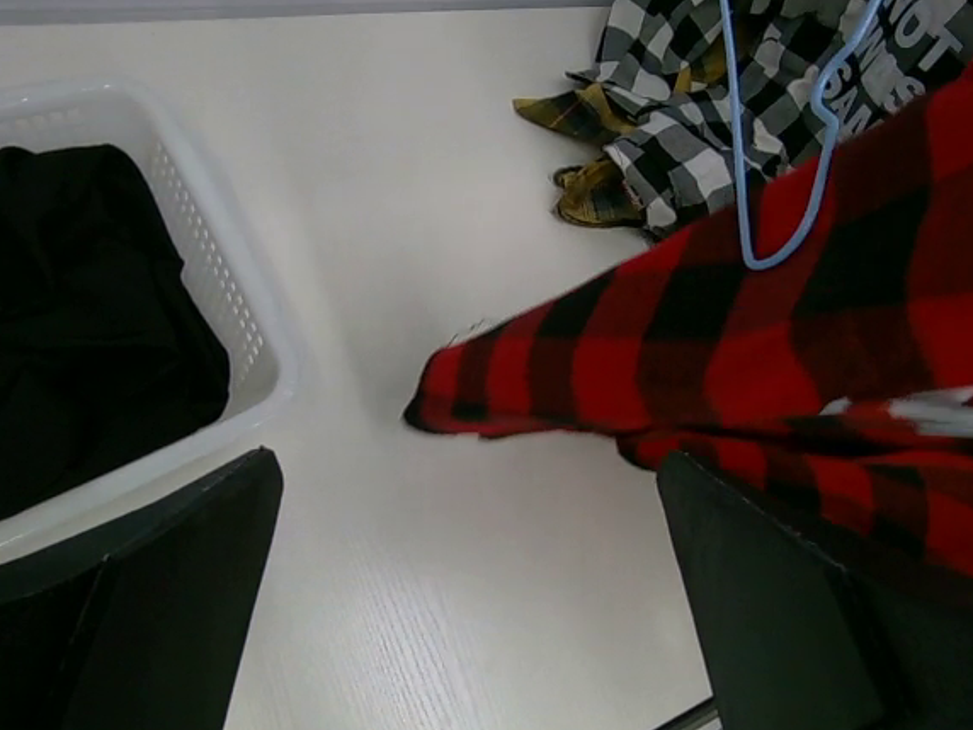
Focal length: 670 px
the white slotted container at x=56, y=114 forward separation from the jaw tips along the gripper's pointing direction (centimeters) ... 32.6
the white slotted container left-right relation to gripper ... left
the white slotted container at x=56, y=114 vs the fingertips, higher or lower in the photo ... higher
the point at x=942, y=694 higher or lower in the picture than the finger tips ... lower
